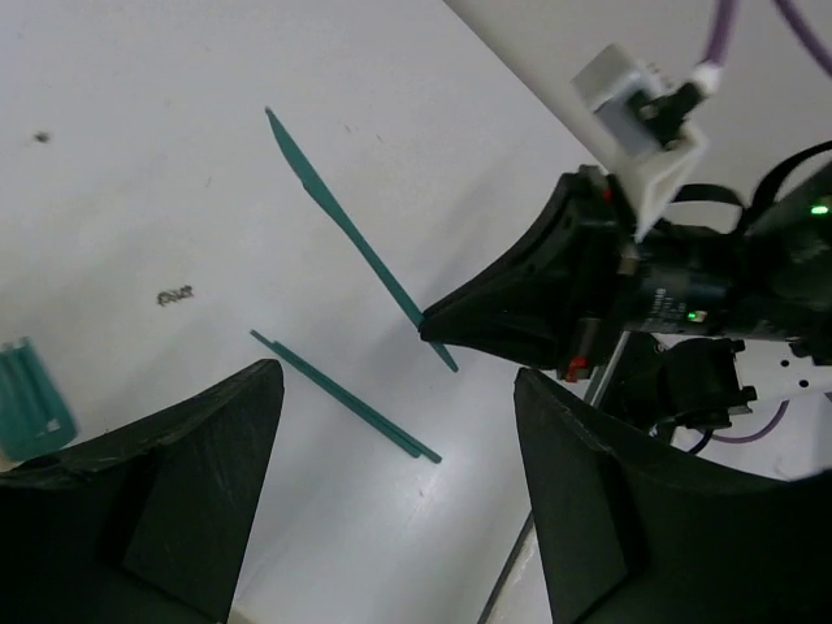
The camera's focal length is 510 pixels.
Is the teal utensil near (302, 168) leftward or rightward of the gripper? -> Left.
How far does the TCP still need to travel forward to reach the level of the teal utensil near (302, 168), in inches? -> 14.3 in.
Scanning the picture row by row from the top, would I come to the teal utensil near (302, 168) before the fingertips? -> Yes.
